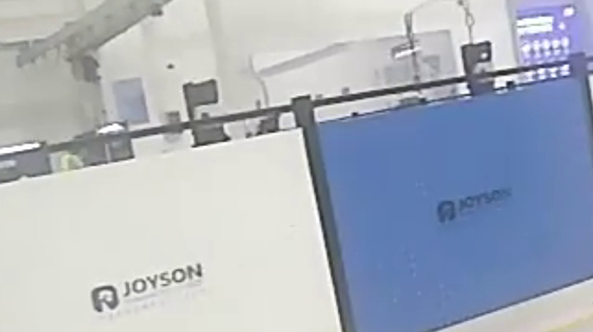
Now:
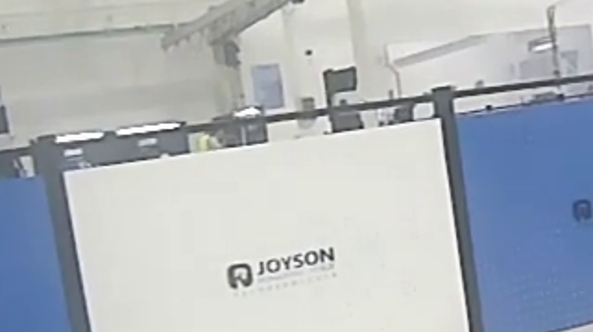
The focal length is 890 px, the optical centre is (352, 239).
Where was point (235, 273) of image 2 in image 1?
[100, 296]
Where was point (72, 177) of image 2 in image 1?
out of view
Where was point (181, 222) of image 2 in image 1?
[43, 245]
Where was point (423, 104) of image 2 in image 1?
[286, 113]
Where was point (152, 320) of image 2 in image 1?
out of view
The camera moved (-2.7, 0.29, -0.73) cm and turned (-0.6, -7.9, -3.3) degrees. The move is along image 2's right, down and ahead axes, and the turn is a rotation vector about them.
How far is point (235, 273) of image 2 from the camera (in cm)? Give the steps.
Match in image 1: (100, 296)
Lens distortion: small
Corrected for the turn = (100, 296) rotated by (0.6, 7.9, 3.3) degrees = (226, 274)
Disparity in x = 226 - 235 = -9 px, too small to triangulate
Estimated depth ≈ 320.1 cm
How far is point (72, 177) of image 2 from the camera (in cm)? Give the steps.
Match in image 1: out of view, so can't triangulate
Estimated depth ≈ 295.9 cm
